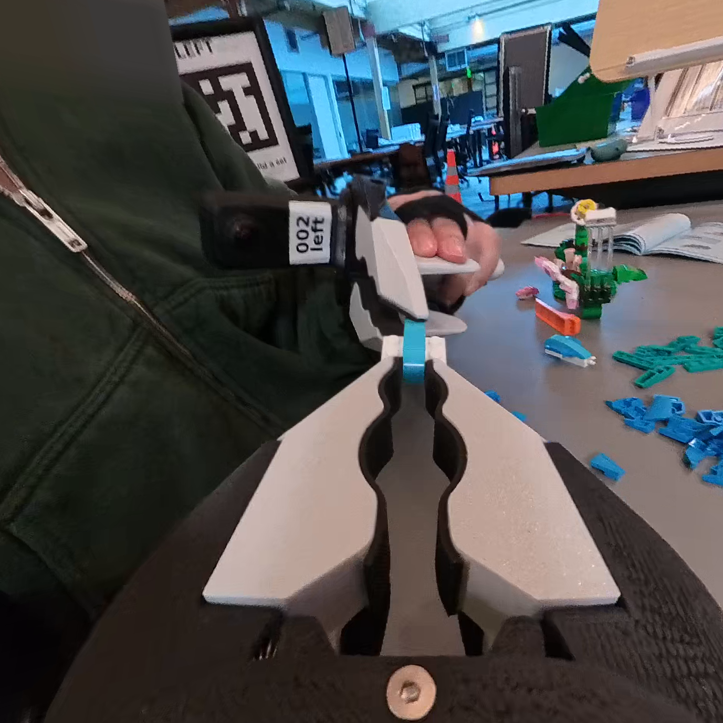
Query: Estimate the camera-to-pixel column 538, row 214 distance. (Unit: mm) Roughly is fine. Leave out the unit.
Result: 801
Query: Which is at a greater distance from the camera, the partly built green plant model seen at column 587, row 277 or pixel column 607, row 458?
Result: partly built green plant model seen at column 587, row 277
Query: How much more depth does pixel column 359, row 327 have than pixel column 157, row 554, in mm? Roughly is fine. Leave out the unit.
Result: 169
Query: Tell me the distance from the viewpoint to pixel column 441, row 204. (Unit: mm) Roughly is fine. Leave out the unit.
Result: 245
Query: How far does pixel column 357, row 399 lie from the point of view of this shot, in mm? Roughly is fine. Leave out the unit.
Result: 111
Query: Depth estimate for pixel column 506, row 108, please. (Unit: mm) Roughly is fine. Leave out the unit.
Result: 1725
